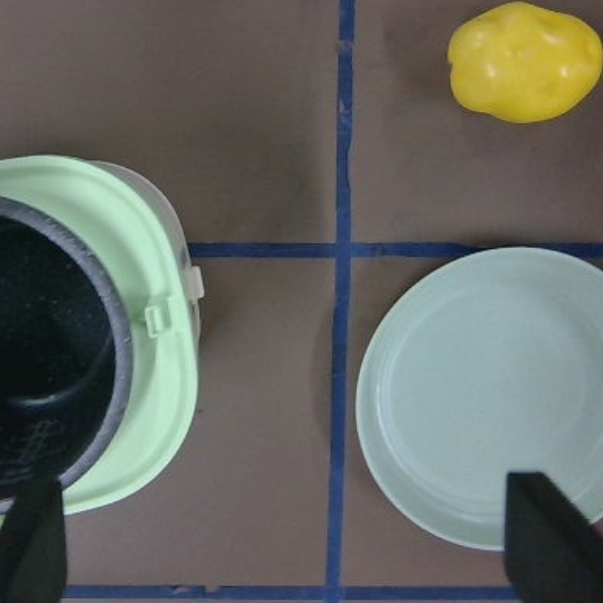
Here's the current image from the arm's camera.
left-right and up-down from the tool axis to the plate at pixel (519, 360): right by 18.2cm and down by 5.9cm
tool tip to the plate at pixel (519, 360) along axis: 31.4cm
